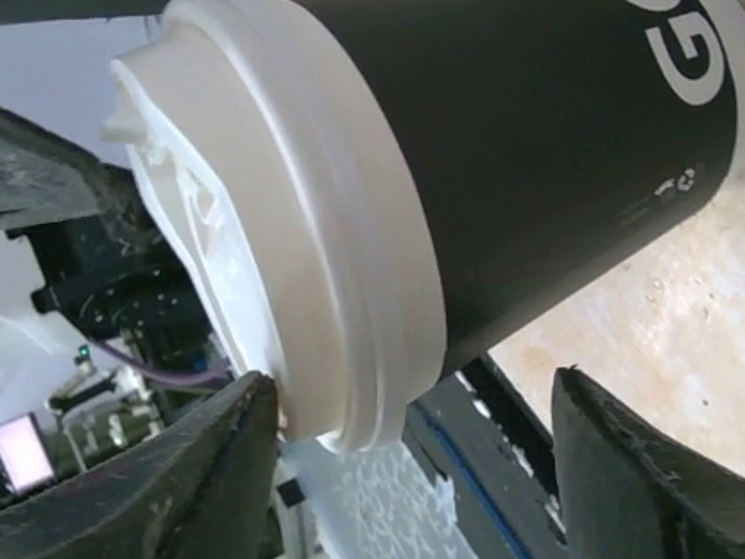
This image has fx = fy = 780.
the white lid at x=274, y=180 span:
7.6 centimetres
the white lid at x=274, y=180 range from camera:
11.3 centimetres
